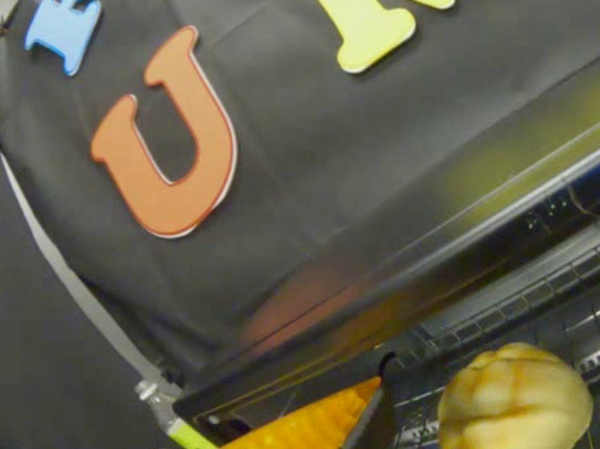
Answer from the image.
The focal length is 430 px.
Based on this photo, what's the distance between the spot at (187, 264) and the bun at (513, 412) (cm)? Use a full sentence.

In the real scene, the spot at (187, 264) and the bun at (513, 412) are separated by 61.9 centimeters, point to point.

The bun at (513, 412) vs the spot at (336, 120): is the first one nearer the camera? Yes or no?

Yes

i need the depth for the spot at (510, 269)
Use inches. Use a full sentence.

Measured from the camera, the spot at (510, 269) is 3.6 inches away.

